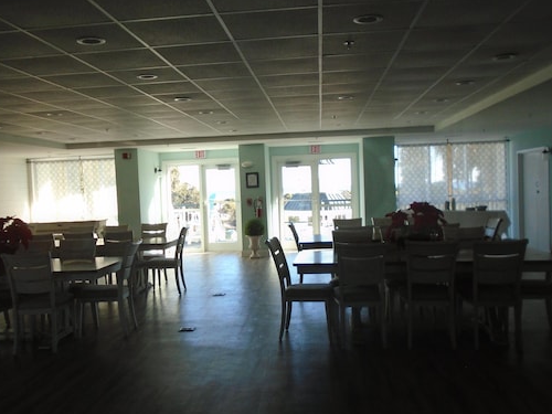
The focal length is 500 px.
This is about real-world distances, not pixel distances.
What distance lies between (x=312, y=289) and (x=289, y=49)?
87.1 inches

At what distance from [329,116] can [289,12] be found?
16.6ft

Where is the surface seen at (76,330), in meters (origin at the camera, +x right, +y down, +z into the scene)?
(-2.10, 1.30, 5.26)

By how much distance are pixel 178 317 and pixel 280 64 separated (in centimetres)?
312

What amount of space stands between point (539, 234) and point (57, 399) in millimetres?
9637

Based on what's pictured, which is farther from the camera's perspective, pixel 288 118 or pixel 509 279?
pixel 288 118

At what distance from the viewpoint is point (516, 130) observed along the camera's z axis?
10.6 metres

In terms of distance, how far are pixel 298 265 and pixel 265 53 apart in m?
1.96

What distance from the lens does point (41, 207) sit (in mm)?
12985

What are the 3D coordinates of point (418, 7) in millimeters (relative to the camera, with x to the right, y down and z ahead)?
(973, -1361, 3444)

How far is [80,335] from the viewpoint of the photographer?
5.28m

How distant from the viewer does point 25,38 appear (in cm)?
372

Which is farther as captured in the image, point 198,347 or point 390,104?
point 390,104

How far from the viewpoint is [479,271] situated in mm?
4346

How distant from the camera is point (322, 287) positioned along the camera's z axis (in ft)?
15.8

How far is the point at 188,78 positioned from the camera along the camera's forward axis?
5.25 metres

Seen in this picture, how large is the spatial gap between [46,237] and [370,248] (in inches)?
215

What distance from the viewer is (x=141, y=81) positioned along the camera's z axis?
5222 mm

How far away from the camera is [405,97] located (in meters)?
6.92

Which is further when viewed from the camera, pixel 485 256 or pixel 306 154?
pixel 306 154

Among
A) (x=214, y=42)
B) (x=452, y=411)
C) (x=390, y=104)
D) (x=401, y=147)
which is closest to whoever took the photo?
(x=452, y=411)

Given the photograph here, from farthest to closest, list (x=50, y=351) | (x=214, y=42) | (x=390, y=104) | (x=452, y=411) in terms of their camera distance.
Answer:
1. (x=390, y=104)
2. (x=50, y=351)
3. (x=214, y=42)
4. (x=452, y=411)

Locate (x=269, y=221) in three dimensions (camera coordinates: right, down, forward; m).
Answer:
(-0.15, 0.34, 12.06)
